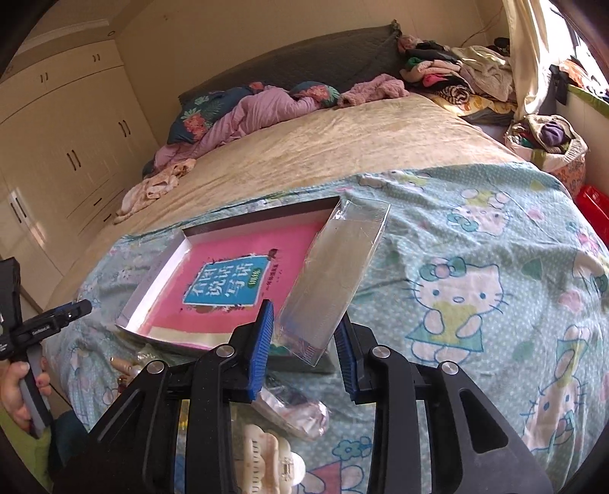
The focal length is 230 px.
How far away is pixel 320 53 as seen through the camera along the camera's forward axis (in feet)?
4.52

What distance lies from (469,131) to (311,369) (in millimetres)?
712

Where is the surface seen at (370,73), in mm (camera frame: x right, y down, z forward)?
(534, -1377, 1381)

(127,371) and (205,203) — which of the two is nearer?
(127,371)

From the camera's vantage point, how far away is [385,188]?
0.35 meters

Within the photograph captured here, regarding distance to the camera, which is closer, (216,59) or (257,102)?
(257,102)

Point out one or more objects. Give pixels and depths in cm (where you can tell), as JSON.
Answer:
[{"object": "clear plastic packet", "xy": [335, 274]}, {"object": "Hello Kitty bedspread", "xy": [475, 304], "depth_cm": 16.3}, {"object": "crumpled plastic bag", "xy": [297, 414], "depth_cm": 13.9}]

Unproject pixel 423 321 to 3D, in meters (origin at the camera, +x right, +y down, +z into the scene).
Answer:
(0.103, 0.061, 0.174)

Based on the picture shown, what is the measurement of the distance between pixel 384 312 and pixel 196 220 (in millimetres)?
463

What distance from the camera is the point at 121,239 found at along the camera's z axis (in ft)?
1.96

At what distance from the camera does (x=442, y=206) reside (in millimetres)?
278

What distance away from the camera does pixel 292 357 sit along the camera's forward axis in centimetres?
15.6

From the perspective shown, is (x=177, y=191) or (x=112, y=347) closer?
(x=112, y=347)

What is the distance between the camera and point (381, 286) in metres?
0.22

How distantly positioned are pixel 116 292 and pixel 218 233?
29.0 centimetres

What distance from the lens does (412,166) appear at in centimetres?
40.1

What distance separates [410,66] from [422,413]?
1811 mm

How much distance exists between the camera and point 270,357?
0.534 feet
